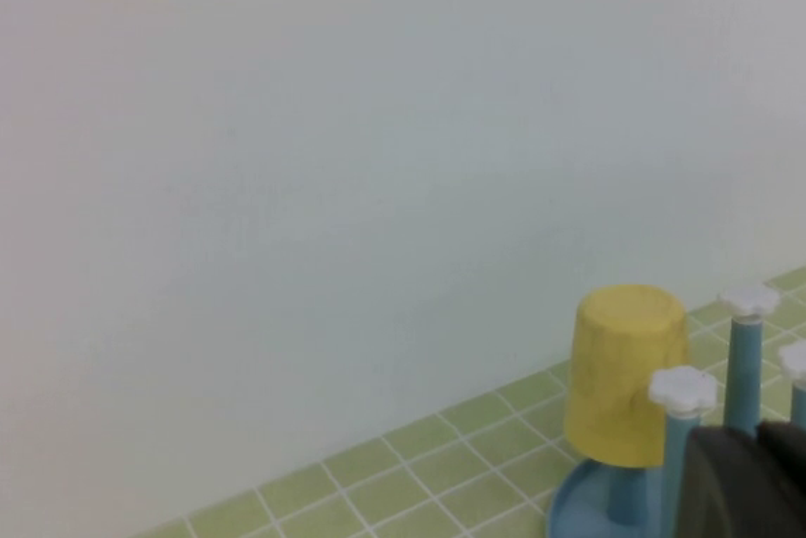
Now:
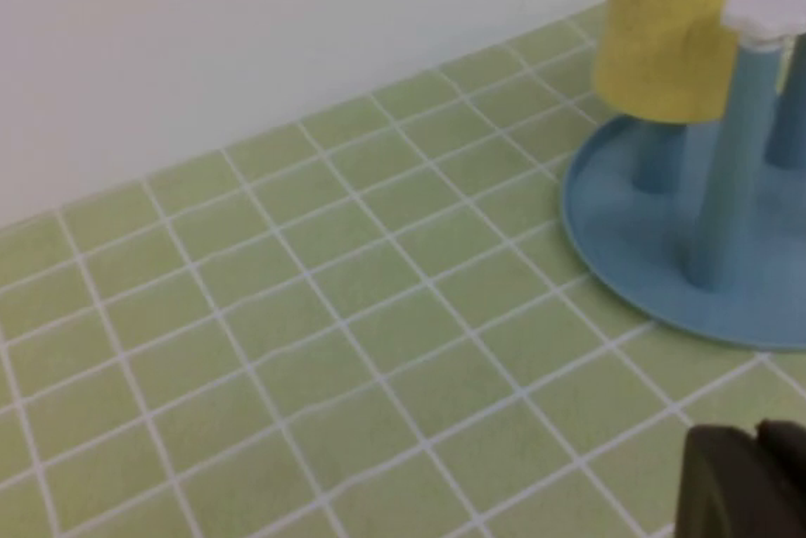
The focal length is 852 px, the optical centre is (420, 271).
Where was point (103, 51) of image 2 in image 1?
[168, 413]
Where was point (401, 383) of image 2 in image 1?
out of view
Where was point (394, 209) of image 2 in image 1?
out of view
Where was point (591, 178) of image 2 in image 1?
[572, 511]
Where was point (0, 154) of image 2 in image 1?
[72, 500]
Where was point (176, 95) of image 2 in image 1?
[222, 444]
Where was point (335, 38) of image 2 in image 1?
[354, 393]
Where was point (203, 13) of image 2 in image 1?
[250, 379]
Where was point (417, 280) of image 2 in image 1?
out of view
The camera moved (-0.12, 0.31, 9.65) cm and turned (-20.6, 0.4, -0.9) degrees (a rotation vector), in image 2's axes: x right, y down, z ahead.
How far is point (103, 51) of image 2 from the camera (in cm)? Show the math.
Same point in image 1: (168, 413)
Lens distortion: small
Without the rotation = (168, 413) rotated by (20.6, -0.4, 0.9) degrees = (160, 99)
Parallax in x = 160 − 103 = 57 px
Pixels from centre = 160 − 420 = -260 px
Depth = (focal length × move right − pixels from centre × move ahead) / parallax = (852 × (-0.12) − (-260) × 9.65) / 57 = (-102.24 − (-2509)) / 57 = 2406.76 / 57 = 42.2 cm
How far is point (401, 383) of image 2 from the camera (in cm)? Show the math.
Same point in image 1: out of view, so can't triangulate
Estimated depth ≈ 38.2 cm
